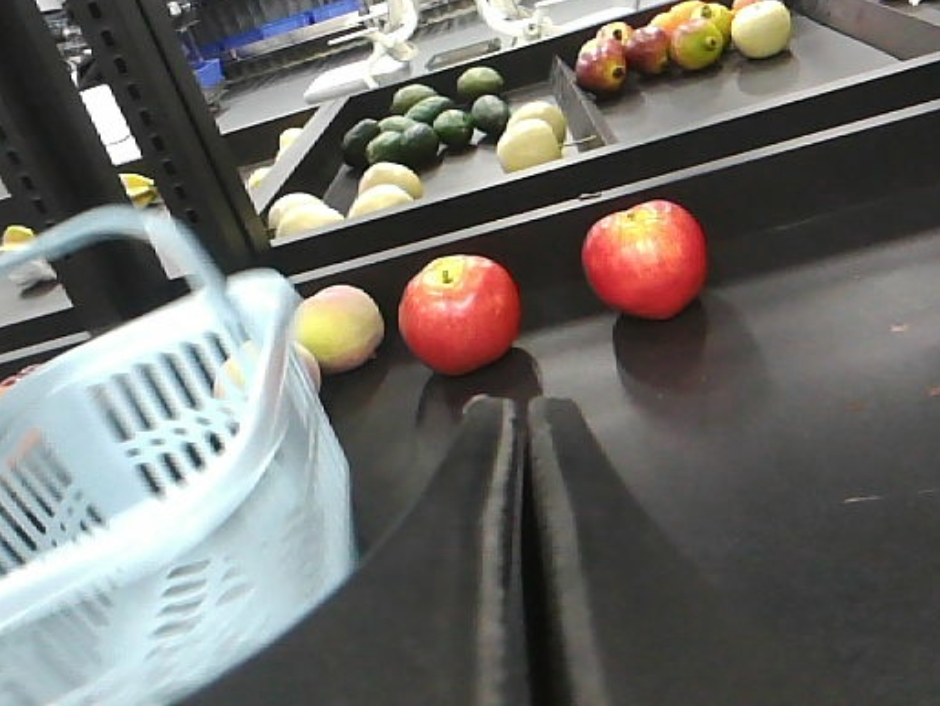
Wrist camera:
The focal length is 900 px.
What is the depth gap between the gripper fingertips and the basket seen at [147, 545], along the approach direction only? 18.4 cm.
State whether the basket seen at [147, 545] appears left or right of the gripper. Left.
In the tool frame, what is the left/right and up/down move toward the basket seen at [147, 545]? Left: 13.9 cm, down: 16.2 cm.
